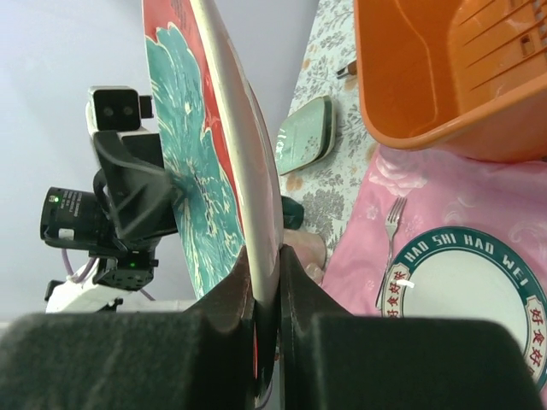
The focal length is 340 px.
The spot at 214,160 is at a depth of 18 cm.
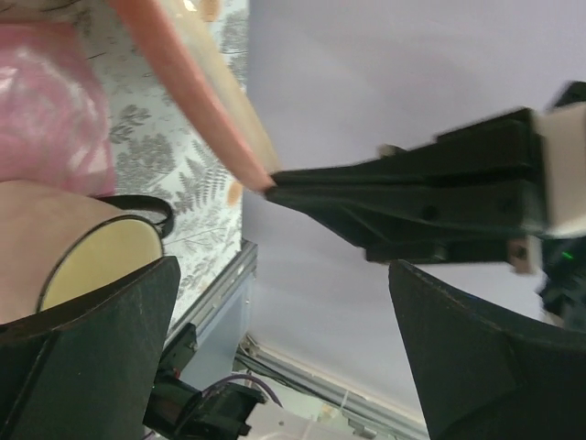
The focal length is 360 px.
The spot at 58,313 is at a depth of 9 cm.
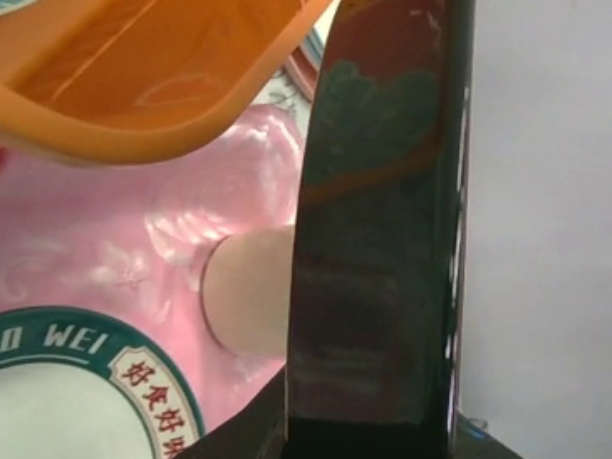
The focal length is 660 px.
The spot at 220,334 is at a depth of 41 cm.
